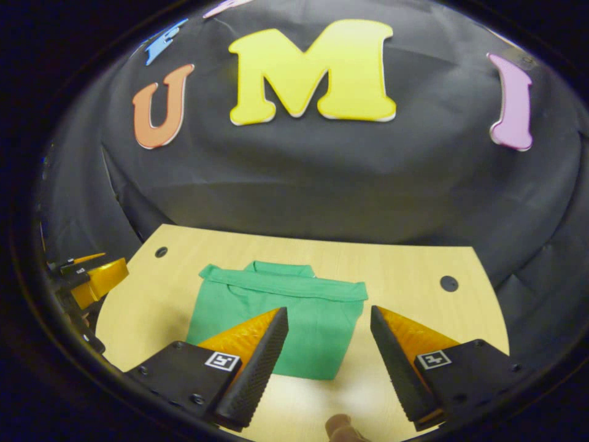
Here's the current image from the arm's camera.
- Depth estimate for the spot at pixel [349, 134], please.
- ~34.8 cm
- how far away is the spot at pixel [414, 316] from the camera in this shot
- ~31.0 cm
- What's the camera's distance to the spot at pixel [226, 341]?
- ~9.3 cm
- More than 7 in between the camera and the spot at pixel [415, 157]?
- yes
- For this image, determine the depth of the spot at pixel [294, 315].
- ~36.1 cm
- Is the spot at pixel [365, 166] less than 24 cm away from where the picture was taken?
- no
